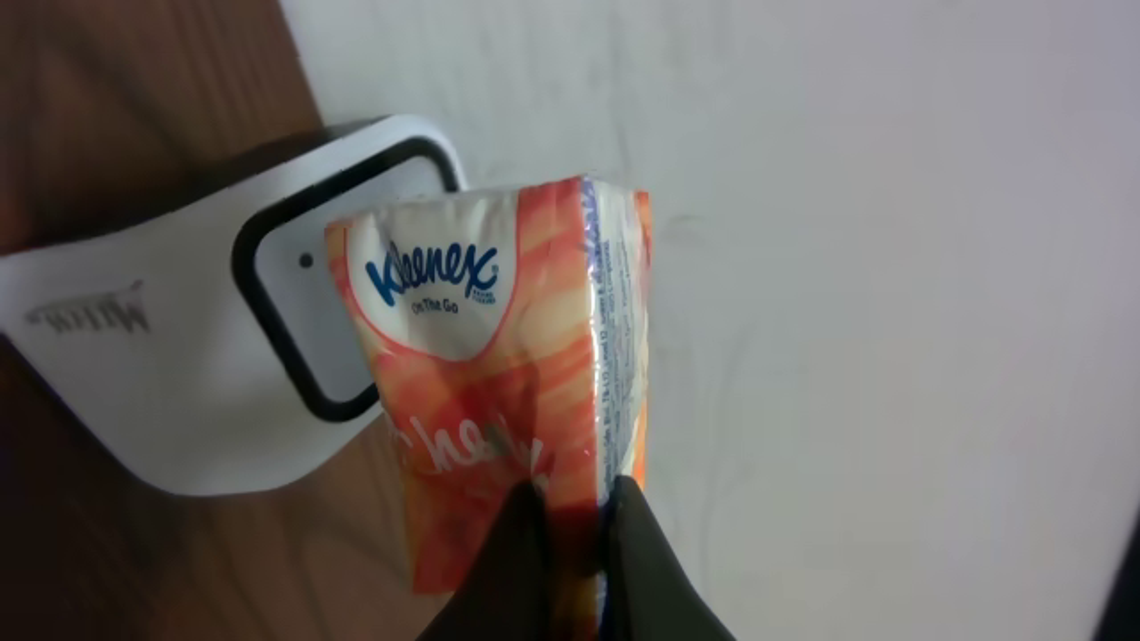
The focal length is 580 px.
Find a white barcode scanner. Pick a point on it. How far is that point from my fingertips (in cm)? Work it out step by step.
Where the fingertips would meet: pixel (563, 530), depth ≈ 9.5 cm
White barcode scanner: pixel (196, 385), depth ≈ 15.6 cm
Ahead = object depth - fingertip depth = 15.6 - 9.5 = 6.1 cm
Right of the fingertips ≈ -10.0 cm
Down from the fingertips ≈ -1.6 cm
Total distance = √(ahead² + right² + down²) = √(6.1² + (-10.0)² + (-1.6)²) = 11.8 cm
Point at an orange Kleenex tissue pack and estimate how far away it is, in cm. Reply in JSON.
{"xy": [517, 339], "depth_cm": 8.3}
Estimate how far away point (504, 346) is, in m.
0.084
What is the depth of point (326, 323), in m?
0.176
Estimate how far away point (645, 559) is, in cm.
7.0
